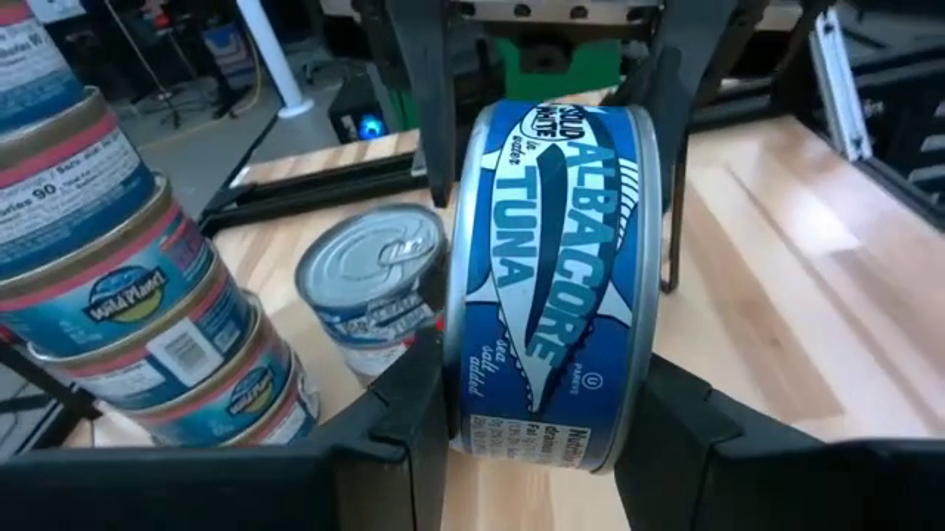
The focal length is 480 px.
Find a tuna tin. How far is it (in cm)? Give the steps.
Location: (83, 301)
Endpoints: (83, 249), (135, 331)
Apparent size = sqrt((135 - 83)^2 + (331 - 249)^2) = 97 px
Physical size ≈ 3.7 cm
Depth = focal length * physical size / apparent size = 480 * 3.7 / 97 = 18.3 cm
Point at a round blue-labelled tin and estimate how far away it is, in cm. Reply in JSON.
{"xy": [552, 292], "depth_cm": 7.5}
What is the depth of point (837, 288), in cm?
34.3
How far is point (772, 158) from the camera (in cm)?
48.1
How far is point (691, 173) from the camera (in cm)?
49.3
